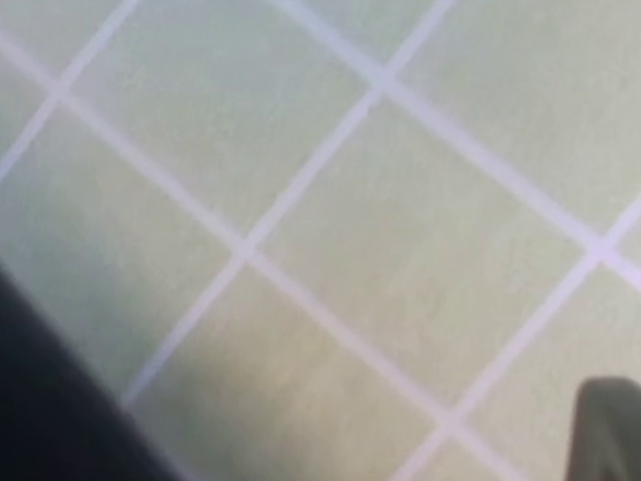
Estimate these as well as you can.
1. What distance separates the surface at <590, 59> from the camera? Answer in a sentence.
The surface at <590, 59> is at a depth of 8.5 inches.
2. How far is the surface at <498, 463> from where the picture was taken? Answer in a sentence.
The surface at <498, 463> is at a depth of 8.4 inches.
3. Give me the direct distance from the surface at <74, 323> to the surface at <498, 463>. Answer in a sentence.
The distance of the surface at <74, 323> from the surface at <498, 463> is about 3.5 inches.
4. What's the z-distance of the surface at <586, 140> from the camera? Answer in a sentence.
The picture puts the surface at <586, 140> at a depth of 8.5 inches.
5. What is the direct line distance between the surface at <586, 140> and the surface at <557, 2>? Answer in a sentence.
The actual distance between the surface at <586, 140> and the surface at <557, 2> is close to 1.1 inches.
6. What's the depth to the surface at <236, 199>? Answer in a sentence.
The surface at <236, 199> is at a depth of 8.8 inches.
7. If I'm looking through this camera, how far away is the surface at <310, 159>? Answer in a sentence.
The surface at <310, 159> sits 8.8 inches from the camera.
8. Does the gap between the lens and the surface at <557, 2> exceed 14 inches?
No.
